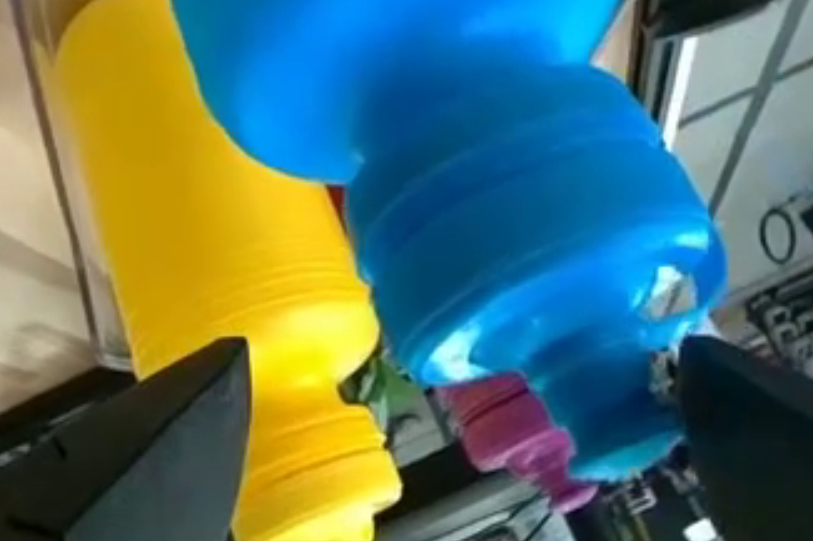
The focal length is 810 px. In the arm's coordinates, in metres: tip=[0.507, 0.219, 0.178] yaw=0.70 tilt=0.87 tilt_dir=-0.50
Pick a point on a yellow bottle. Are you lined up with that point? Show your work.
Yellow bottle: at (225, 245)
Going straight down, the gripper lands at: (471, 365)
Offset right in the image ≈ -0.029 m
Offset up in the image ≈ -0.092 m, after correcting for the viewing angle (in raw pixels, the point is above the landing spot)
Image right, in the arm's axes = (cos(yaw), sin(yaw)) = (cos(0.70), sin(0.70)) = (0.765, 0.644)
Image up, in the arm's axes = (-sin(yaw), cos(yaw)) = (-0.644, 0.765)
Move = offset right × image right + offset up × image up = -0.029 × (0.765, 0.644) + (-0.092) × (-0.644, 0.765) = (0.037, -0.089) m
New position = tip + move = (0.507, 0.219) + (0.037, -0.089) = (0.544, 0.130) m
Length of the move = √(0.037² + (-0.089)²) = 0.096 m
Lined up (within 0.02 m)? 0.096 ≥ 0.02, so no
